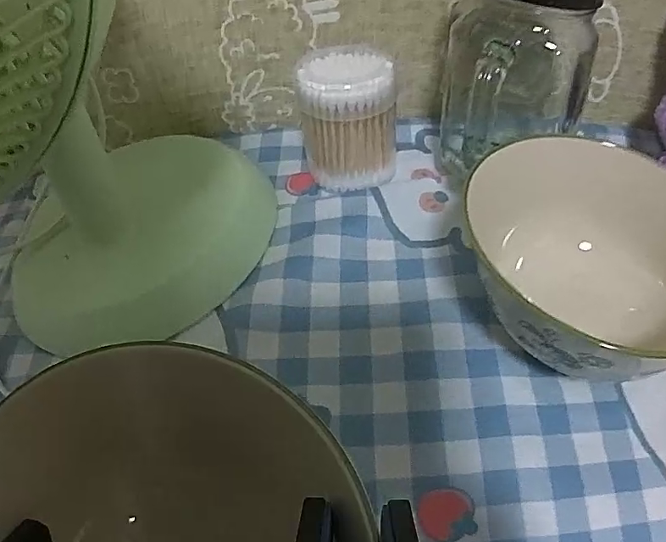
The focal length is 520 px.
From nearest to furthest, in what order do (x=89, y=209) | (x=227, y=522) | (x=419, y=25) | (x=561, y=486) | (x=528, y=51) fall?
1. (x=227, y=522)
2. (x=561, y=486)
3. (x=528, y=51)
4. (x=89, y=209)
5. (x=419, y=25)

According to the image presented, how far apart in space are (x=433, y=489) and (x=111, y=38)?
328mm

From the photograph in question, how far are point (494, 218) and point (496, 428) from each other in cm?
8.9

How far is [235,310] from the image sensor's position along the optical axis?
0.258 m

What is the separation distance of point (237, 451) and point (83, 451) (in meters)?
0.051

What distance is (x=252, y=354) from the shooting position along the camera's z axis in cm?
24.1

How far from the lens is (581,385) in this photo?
8.49 inches

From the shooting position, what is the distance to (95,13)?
0.388 feet

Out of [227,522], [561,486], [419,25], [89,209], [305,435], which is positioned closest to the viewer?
[305,435]

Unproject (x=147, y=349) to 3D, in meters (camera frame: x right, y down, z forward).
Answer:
(-0.051, 0.020, 0.136)

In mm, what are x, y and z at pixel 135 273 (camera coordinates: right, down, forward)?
(-102, -2, 257)

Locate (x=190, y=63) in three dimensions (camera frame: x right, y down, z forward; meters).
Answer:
(-0.094, -0.143, 0.324)

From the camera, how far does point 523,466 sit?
0.192 meters

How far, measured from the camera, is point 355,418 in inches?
8.44

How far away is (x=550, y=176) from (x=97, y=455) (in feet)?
0.713

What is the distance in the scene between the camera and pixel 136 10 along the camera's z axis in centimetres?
29.1

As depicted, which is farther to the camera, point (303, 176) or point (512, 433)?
point (303, 176)

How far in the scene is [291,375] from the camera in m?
0.231

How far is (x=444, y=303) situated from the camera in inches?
9.86

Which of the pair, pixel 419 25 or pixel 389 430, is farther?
pixel 419 25

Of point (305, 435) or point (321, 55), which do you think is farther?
point (321, 55)

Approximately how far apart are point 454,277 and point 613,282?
8.0 cm

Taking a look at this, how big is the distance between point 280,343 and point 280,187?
114 millimetres
